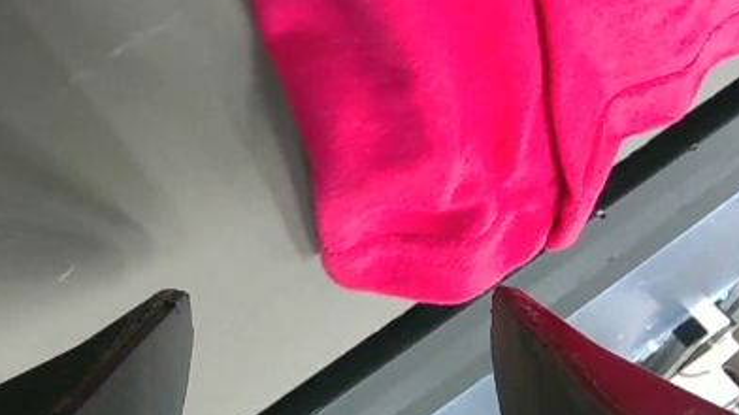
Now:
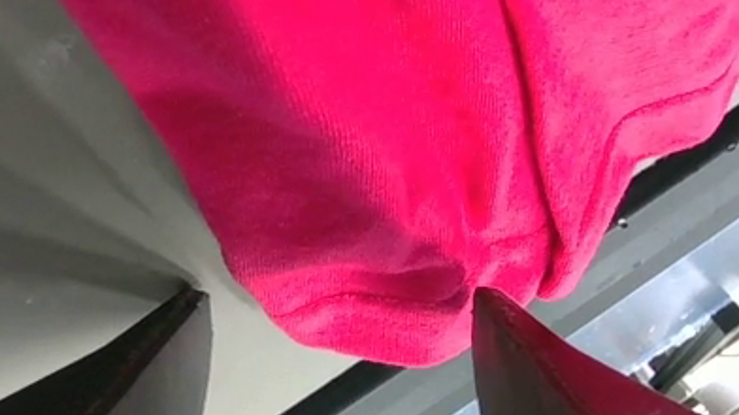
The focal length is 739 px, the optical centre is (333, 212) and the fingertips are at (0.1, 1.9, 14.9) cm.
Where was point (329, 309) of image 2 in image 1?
[376, 249]
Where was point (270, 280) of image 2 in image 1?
[347, 204]
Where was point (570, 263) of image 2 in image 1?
[576, 211]
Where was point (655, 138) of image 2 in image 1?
[638, 117]
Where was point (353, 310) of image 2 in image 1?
[397, 250]
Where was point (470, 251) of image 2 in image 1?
[496, 197]
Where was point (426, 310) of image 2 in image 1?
[460, 247]
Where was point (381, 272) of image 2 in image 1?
[430, 208]
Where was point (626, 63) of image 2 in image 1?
[618, 46]
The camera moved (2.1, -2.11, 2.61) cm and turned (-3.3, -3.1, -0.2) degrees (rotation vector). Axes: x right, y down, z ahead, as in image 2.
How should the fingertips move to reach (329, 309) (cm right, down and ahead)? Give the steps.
In image 1: (376, 249)
Lens distortion: small
With the camera's turn undone = (376, 249) rotated by (3.3, 3.1, 0.2) degrees = (416, 207)
Disparity in y = 207 - 309 = -102 px
Pixels from centre = 207 - 212 = -5 px
Depth = (focal length * move down - pixels from centre * move ahead) / disparity = (739 * (-2.11) - (-5) * 2.61) / (-102) = (-1559.29 - (-13.05)) / (-102) = -1546.24 / (-102) = 15.2 cm
Right of the camera = (x - centre x) * depth / focal length = (329 - 333) * 15.2 / 739 = -0.1 cm
Down from the camera = (y - centre y) * depth / focal length = (309 - 212) * 15.2 / 739 = 2.0 cm
Offset = (right, down, depth) - fingertips = (-0.1, 2.0, 15.2) - (0.1, 1.9, 14.9) = (-0.2, 0.1, 0.3) cm
Is that point where the fingertips would close? yes
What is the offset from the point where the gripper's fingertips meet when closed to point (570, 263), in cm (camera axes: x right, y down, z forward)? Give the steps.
In image 1: (576, 211)
Lens distortion: small
With the camera's turn undone = (576, 211) rotated by (3.3, 3.1, 0.2) degrees = (622, 169)
Disparity in y = 169 - 263 = -94 px
Pixels from centre = 169 - 212 = -43 px
Depth = (focal length * move down - pixels from centre * move ahead) / disparity = (739 * (-2.11) - (-43) * 2.61) / (-94) = (-1559.29 - (-112.23)) / (-94) = -1447.06 / (-94) = 15.4 cm
Right of the camera = (x - centre x) * depth / focal length = (570 - 333) * 15.4 / 739 = 4.9 cm
Down from the camera = (y - centre y) * depth / focal length = (263 - 212) * 15.4 / 739 = 1.1 cm
Offset = (right, down, depth) - fingertips = (4.9, 1.1, 15.4) - (0.1, 1.9, 14.9) = (4.8, -0.8, 0.5) cm
Is that point where the fingertips would close? maybe
